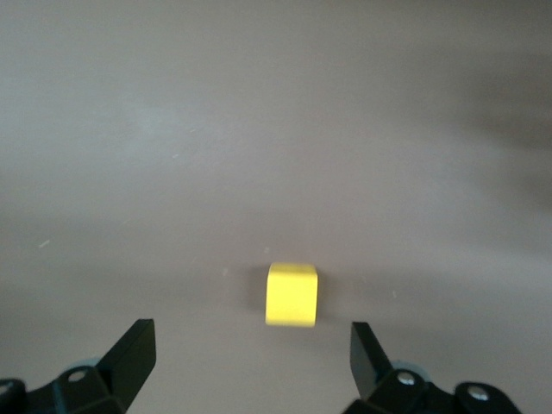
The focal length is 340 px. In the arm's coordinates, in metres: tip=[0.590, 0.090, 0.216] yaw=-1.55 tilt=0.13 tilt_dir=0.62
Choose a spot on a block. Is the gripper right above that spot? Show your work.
Block: at (291, 282)
Going straight down, the gripper lands at: (280, 258)
Offset right in the image ≈ 0.014 m
Offset up in the image ≈ -0.015 m
Image right, in the arm's axes = (cos(yaw), sin(yaw)) = (cos(-1.55), sin(-1.55)) = (0.021, -1.000)
Image up, in the arm's axes = (-sin(yaw), cos(yaw)) = (1.000, 0.021)
Move = offset right × image right + offset up × image up = 0.014 × (0.021, -1.000) + (-0.015) × (1.000, 0.021) = (-0.015, -0.014) m
Goal = tip + move = (0.590, 0.090) + (-0.015, -0.014) = (0.575, 0.076) m
Distance to move = √((-0.015)² + (-0.014)²) = 0.021 m
Lined up (within 0.02 m)? 0.021 ≥ 0.02, so no
